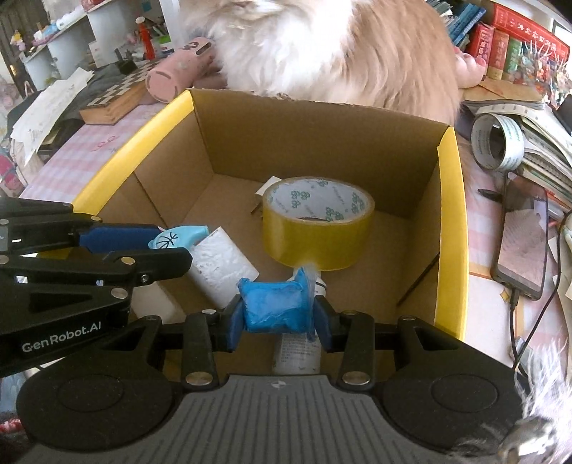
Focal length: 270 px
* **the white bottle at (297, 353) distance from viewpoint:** 157 mm.
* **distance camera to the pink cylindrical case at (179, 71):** 402 mm.
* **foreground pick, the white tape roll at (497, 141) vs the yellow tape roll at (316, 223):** The yellow tape roll.
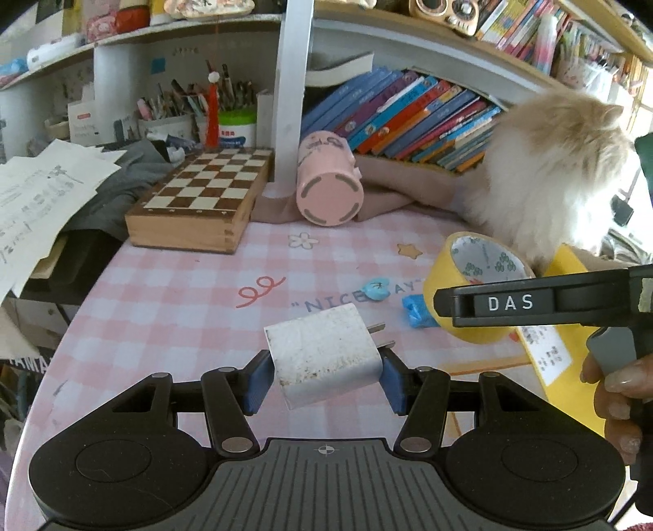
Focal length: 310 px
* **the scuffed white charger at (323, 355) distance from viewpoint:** 131 mm.
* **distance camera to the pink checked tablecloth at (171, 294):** 284 mm.
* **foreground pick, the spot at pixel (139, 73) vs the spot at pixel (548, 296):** The spot at pixel (548, 296).
